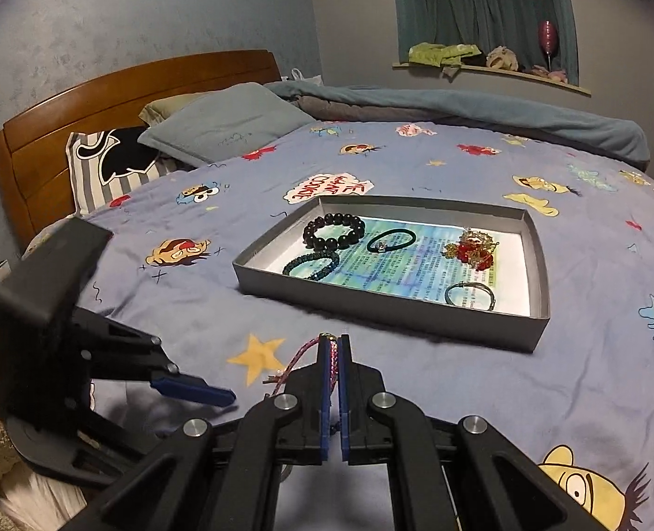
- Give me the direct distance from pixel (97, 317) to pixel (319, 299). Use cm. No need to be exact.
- 18 centimeters.
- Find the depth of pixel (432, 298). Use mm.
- 245 millimeters.
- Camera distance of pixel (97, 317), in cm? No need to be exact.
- 16 centimeters.
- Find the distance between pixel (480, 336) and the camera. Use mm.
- 184 millimeters.
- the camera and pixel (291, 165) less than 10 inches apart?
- No.
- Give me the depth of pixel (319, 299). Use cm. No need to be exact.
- 25 centimeters.
